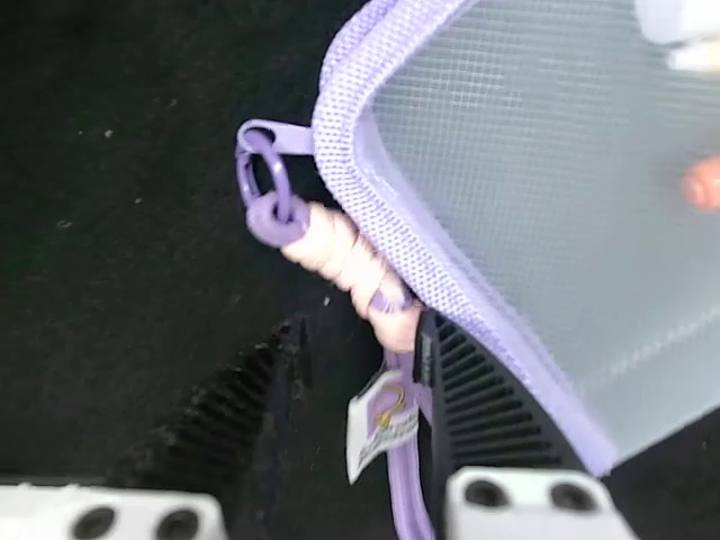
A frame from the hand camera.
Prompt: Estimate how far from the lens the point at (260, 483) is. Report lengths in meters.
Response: approx. 0.089 meters

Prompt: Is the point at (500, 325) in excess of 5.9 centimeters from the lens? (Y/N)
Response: Y

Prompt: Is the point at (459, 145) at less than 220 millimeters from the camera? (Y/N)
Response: Y

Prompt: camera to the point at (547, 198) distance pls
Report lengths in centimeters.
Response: approx. 13.3 centimeters

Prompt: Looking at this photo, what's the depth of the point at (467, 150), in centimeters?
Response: approx. 12.9 centimeters

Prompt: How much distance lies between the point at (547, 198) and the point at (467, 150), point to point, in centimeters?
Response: approx. 2.5 centimeters

